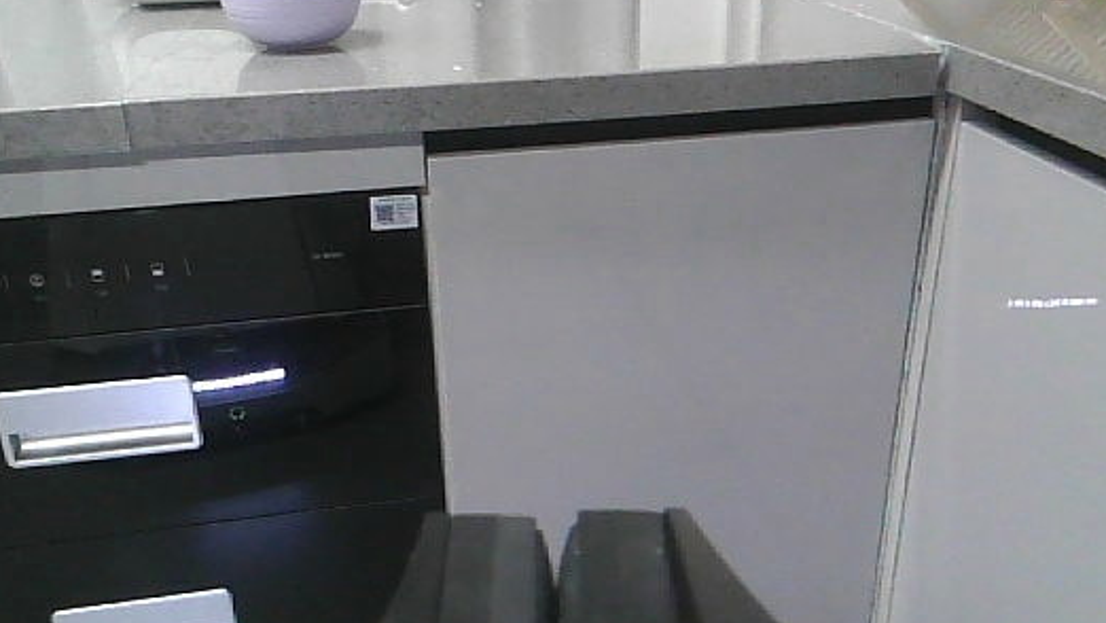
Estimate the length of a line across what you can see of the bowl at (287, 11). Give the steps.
Actual size: about 11.7 cm
Endpoints: (225, 11), (357, 11)
Apparent size = 357 - 225 = 132 px
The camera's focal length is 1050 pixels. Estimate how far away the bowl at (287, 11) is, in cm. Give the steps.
Distance from the camera = focal length * actual size / apparent size = 1050 * 11.7 / 132 = 93.1 cm
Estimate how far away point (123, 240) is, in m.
0.882
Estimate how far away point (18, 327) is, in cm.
89.7
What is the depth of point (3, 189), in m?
0.846
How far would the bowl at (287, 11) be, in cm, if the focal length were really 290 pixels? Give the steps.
Distance from the camera = focal length * actual size / apparent size = 290 * 11.7 / 132 = 25.7 cm
